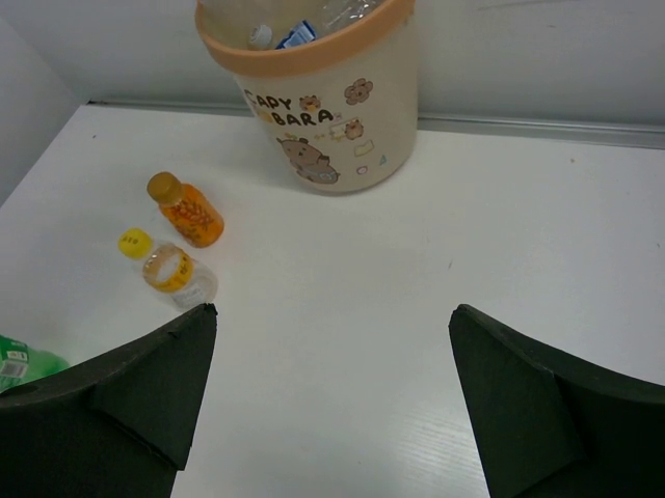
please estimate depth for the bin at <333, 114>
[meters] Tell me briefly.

Its depth is about 0.440m.

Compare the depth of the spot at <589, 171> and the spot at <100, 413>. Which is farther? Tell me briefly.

Probably the spot at <589, 171>.

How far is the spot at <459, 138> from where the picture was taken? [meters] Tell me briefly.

Around 0.589m.

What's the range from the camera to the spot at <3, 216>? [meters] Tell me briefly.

It's about 0.748m away.

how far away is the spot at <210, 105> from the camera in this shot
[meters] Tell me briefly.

Close to 0.787m.

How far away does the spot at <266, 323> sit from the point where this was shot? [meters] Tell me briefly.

0.519m.

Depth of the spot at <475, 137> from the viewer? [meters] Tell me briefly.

It's roughly 0.584m from the lens.

